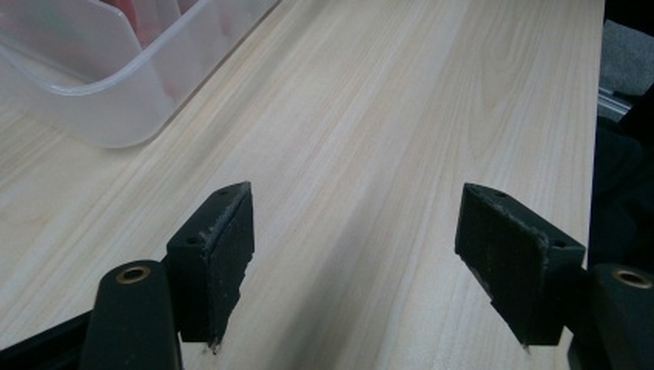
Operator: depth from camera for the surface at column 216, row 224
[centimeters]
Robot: 7.6
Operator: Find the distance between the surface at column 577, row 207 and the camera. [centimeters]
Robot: 18.3
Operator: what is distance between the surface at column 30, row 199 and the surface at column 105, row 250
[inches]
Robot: 1.8
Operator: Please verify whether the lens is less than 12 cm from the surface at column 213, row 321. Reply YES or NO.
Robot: YES
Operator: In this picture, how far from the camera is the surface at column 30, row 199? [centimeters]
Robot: 15.2
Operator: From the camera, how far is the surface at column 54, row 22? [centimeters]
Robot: 14.5
